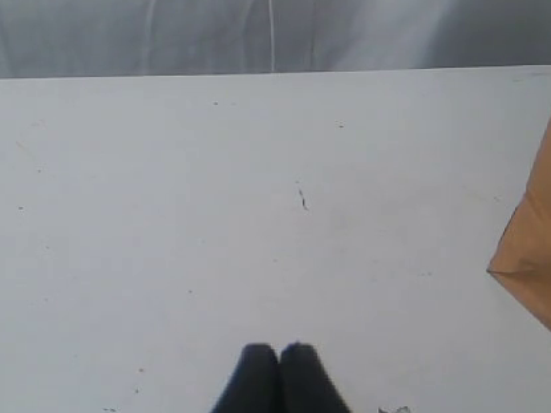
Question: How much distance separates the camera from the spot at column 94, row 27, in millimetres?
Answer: 734

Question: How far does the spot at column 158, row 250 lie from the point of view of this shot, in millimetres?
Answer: 436

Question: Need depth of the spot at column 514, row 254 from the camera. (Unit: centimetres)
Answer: 39.3

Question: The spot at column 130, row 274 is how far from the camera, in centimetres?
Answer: 41.2

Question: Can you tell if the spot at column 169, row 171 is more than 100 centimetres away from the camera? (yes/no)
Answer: no

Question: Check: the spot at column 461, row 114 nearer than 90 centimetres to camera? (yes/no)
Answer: yes

